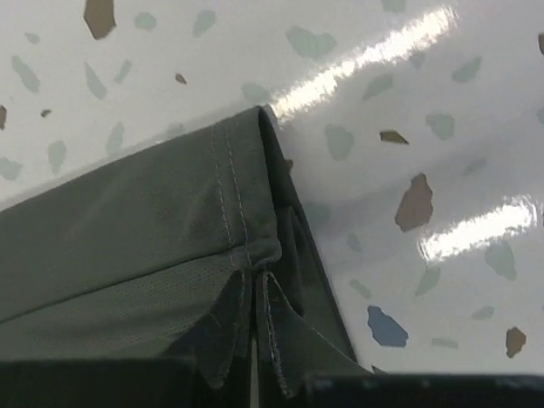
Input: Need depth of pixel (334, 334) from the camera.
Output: Close to 193mm.
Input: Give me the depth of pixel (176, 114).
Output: About 188mm.
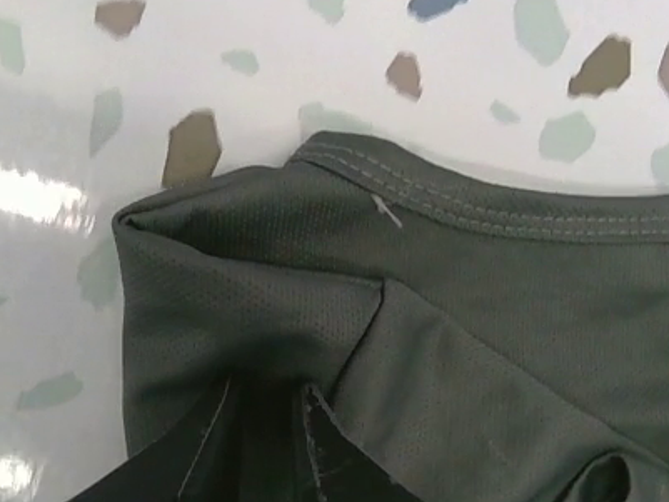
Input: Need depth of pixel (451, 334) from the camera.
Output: Close to 163mm.
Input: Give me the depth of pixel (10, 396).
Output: About 139mm.
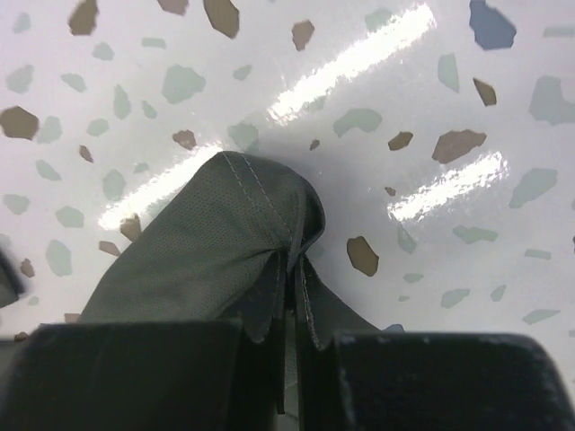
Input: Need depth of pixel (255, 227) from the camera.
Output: Close to 158mm.
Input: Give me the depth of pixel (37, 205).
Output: About 178mm.
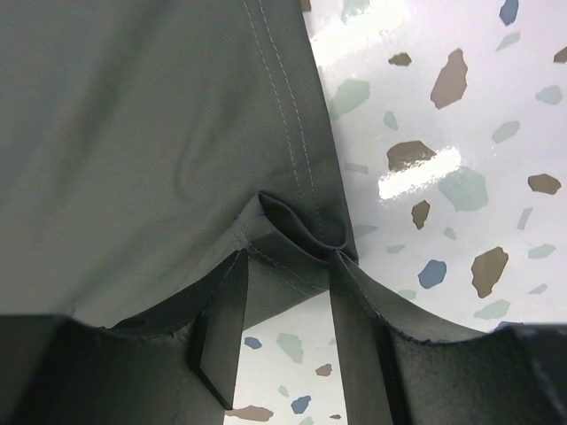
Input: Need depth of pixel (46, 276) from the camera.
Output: Close to 192mm.
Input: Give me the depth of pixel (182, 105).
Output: About 157mm.
